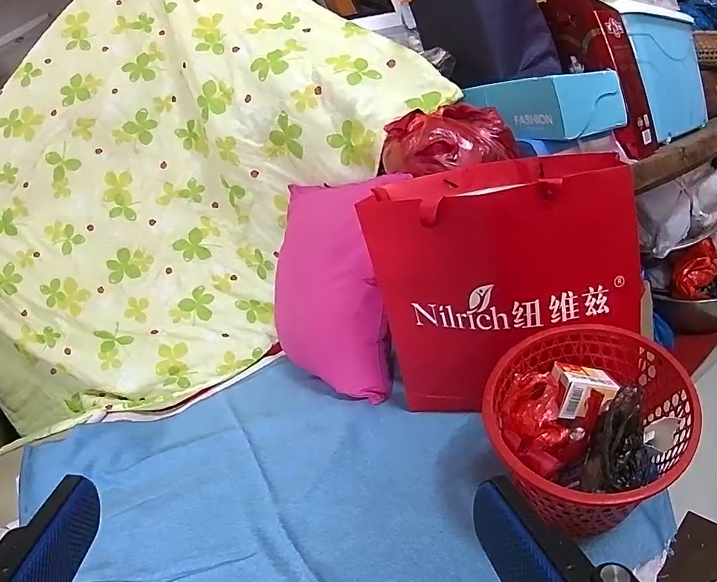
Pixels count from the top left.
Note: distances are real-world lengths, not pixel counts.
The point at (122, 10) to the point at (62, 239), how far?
75.5 cm

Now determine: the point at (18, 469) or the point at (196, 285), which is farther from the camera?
The point at (196, 285)

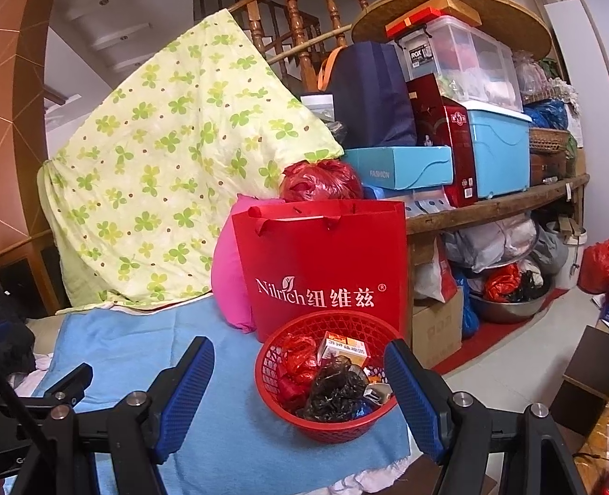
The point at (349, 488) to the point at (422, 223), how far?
67.7 cm

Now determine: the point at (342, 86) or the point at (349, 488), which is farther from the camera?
The point at (342, 86)

